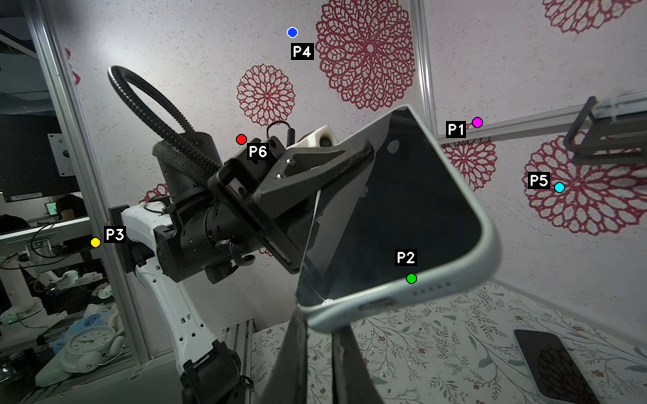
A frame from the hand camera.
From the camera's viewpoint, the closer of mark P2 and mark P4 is mark P2.
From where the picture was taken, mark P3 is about 0.675 m away.
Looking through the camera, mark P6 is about 0.674 m away.
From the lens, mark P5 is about 0.522 m away.
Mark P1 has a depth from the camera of 0.671 m.
